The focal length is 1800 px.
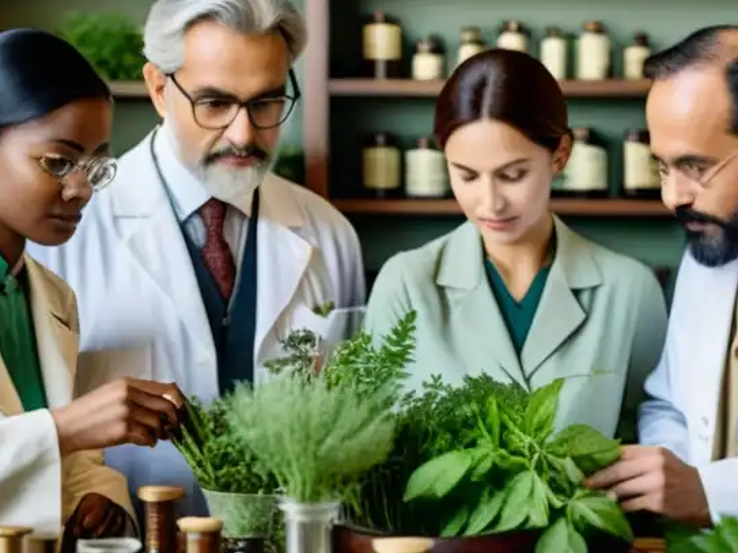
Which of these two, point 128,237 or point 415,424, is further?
point 128,237

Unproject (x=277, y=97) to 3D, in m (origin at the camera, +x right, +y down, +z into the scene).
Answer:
(-0.16, -0.31, 3.10)

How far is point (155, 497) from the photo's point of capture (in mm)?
2078

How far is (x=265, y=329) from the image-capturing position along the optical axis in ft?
10.2

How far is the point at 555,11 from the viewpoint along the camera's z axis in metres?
5.69

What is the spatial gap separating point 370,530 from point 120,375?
987mm

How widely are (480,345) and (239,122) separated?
0.62 m

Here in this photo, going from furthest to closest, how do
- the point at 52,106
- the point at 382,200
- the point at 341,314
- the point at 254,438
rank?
the point at 382,200 > the point at 341,314 > the point at 52,106 > the point at 254,438

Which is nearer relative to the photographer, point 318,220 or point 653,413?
point 653,413

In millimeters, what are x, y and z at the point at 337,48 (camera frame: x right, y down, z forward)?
(-100, -730, 5782)

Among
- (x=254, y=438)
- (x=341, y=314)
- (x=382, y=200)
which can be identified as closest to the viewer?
(x=254, y=438)

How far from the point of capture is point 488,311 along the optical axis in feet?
9.07

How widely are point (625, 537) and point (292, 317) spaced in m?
1.16

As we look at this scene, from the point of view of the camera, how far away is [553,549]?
2013mm

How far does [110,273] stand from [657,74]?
105 centimetres

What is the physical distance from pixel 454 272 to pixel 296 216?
559mm

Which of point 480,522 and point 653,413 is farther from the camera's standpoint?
point 653,413

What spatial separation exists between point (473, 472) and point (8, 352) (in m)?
0.78

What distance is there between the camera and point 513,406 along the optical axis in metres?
2.15

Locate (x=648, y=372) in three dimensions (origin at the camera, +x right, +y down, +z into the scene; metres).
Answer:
(0.44, 0.15, 2.83)

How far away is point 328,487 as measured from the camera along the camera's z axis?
2.02 meters

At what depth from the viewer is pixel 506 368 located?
8.93 ft

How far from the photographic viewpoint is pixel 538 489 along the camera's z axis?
6.74ft
